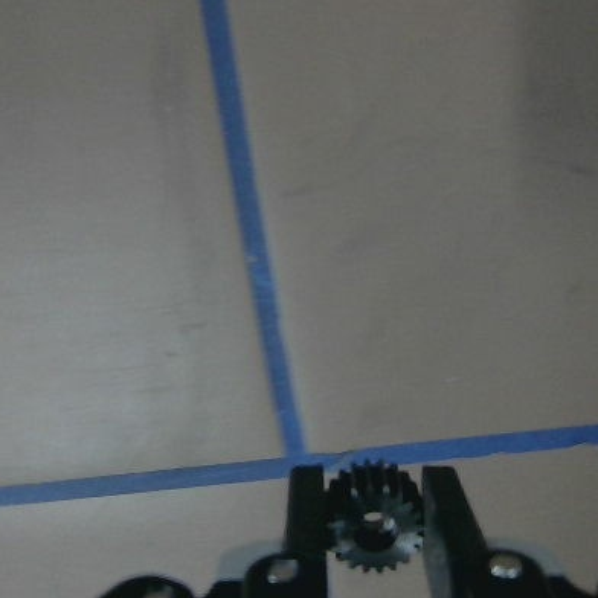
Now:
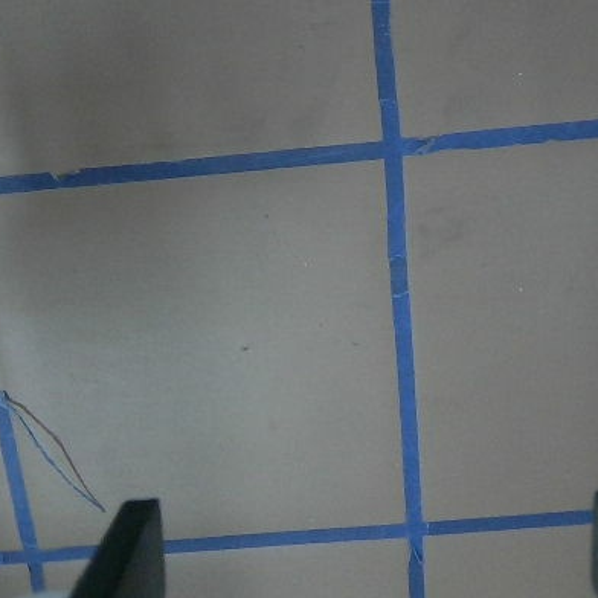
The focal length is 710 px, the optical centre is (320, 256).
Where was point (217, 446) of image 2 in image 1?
out of view
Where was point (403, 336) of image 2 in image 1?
out of view
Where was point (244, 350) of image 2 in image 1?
out of view
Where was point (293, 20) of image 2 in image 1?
[159, 324]
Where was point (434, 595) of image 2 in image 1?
out of view
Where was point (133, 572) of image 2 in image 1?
on the gripper
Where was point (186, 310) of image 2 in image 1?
out of view
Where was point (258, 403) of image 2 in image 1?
out of view
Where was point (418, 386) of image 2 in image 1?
out of view
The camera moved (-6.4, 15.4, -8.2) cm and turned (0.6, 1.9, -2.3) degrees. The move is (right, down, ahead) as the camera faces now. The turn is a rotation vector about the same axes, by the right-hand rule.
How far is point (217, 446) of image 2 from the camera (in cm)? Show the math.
Same point in image 1: out of view, so can't triangulate
Estimated depth ≈ 43.7 cm
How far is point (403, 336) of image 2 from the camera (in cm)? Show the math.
Same point in image 1: out of view, so can't triangulate
Estimated depth ≈ 41.8 cm
